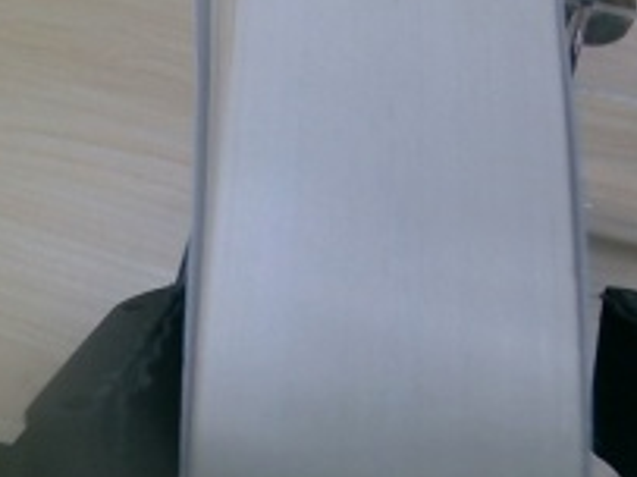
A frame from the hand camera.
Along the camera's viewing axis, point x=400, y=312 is 6.9 cm out.
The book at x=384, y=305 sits 6.9 cm from the camera.
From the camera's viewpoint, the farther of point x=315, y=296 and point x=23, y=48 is point x=23, y=48.
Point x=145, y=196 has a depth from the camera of 33.6 cm.
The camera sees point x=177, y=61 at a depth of 36.4 cm.
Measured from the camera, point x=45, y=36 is 37.8 cm away.
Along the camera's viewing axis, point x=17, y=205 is 34.1 cm out.
